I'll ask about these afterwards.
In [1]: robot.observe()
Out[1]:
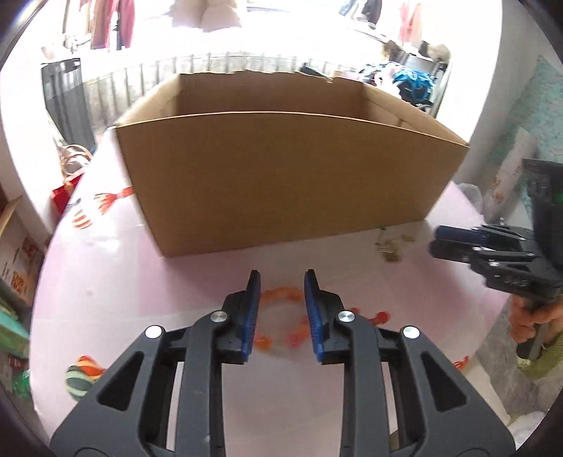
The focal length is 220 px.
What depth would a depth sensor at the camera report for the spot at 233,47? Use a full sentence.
In this image, the depth of the spot at 233,47 is roughly 131.6 cm.
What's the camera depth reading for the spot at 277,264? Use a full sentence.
The z-distance from the camera to the spot at 277,264 is 17.3 cm.
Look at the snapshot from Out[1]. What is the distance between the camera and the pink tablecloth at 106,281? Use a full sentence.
The distance between the lens and the pink tablecloth at 106,281 is 13.4 cm.
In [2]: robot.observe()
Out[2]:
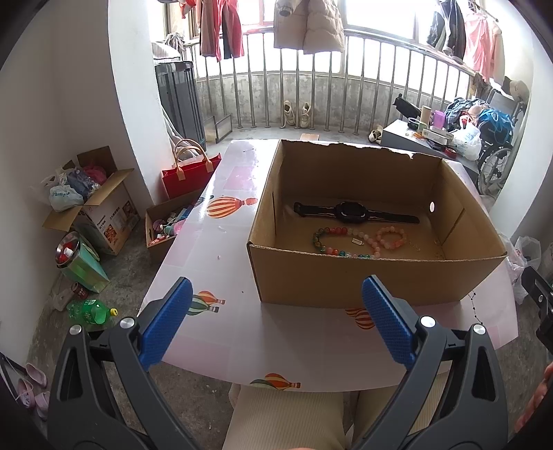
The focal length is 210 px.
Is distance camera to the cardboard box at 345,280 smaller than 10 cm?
no
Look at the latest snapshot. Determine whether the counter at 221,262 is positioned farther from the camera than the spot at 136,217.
no
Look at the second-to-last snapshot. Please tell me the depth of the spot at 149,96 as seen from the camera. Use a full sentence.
In camera coordinates, the spot at 149,96 has a depth of 12.7 cm.
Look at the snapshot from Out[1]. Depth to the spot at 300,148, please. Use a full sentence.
The photo places the spot at 300,148 at a depth of 11.7 cm.
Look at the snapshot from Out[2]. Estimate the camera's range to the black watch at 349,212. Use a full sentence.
The camera is separated from the black watch at 349,212 by 33.3 cm.
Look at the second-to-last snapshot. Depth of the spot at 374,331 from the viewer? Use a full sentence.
As far as I can tell, the spot at 374,331 is 6.9 cm from the camera.
